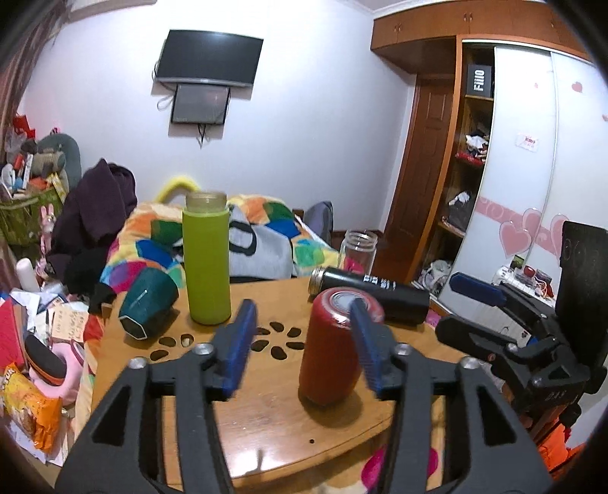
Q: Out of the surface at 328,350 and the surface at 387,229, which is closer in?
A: The surface at 328,350.
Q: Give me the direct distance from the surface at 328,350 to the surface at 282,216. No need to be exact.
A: 0.89 m.
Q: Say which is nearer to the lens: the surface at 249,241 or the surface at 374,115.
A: The surface at 249,241.
